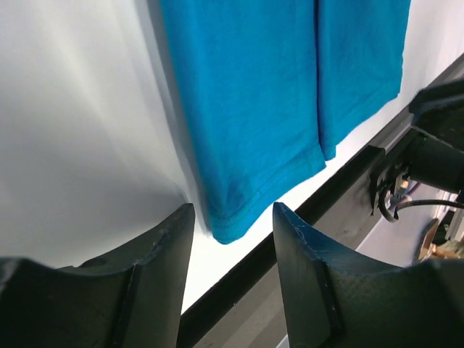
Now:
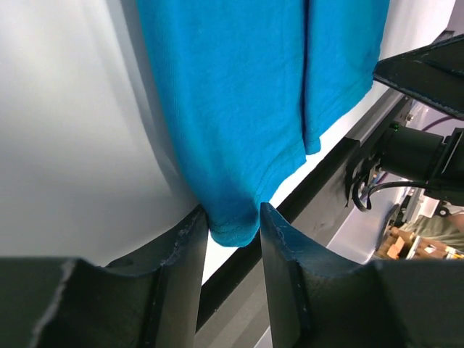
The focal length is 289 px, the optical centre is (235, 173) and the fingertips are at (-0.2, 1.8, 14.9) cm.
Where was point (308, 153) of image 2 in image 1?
[327, 158]
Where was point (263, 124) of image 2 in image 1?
[277, 129]
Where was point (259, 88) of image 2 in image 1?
[271, 96]
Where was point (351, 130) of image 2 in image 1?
[374, 138]
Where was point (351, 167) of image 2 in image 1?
[375, 174]
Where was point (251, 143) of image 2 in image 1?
[264, 146]
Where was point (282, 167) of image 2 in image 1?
[297, 169]
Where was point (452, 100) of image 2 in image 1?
out of view
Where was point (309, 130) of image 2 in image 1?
[326, 136]
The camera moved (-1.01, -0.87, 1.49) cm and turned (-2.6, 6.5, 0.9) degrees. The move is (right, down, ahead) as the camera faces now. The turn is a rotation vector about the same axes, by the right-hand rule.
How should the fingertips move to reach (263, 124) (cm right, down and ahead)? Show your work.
Same point in image 1: (277, 129)
Lens distortion: small
With the camera's turn undone = (277, 129) rotated by (2.6, -6.5, -0.9) degrees = (243, 116)
Parallax in x = 243 - 263 = -20 px
Pixels from centre = 243 - 235 = 8 px
Depth = (focal length × move right - pixels from centre × move ahead) / parallax = (289 × (-1.01) - 8 × 1.49) / (-20) = (-291.89 - 11.92) / (-20) = -303.81 / (-20) = 15.2 cm
Right of the camera = (x - centre x) × depth / focal length = (263 - 235) × 15.2 / 289 = 1.5 cm
Down from the camera = (y - centre y) × depth / focal length = (124 - 173) × 15.2 / 289 = -2.6 cm
From the fingertips = (right, down, depth) - fingertips = (1.5, -2.6, 15.2) - (-0.2, 1.8, 14.9) = (1.7, -4.4, 0.3) cm
Would closing now pinch that exact spot? no
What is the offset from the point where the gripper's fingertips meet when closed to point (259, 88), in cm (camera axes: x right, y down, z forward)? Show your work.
Same point in image 1: (271, 96)
Lens distortion: small
With the camera's turn undone = (271, 96) rotated by (2.6, -6.5, -0.9) degrees = (237, 82)
Parallax in x = 237 - 259 = -22 px
Pixels from centre = 237 - 235 = 2 px
Depth = (focal length × move right - pixels from centre × move ahead) / parallax = (289 × (-1.01) - 2 × 1.49) / (-22) = (-291.89 - 2.98) / (-22) = -294.87 / (-22) = 13.4 cm
Right of the camera = (x - centre x) × depth / focal length = (259 - 235) × 13.4 / 289 = 1.1 cm
Down from the camera = (y - centre y) × depth / focal length = (88 - 173) × 13.4 / 289 = -3.9 cm
From the fingertips = (right, down, depth) - fingertips = (1.1, -3.9, 13.4) - (-0.2, 1.8, 14.9) = (1.3, -5.7, -1.5) cm
Would closing now pinch that exact spot? no
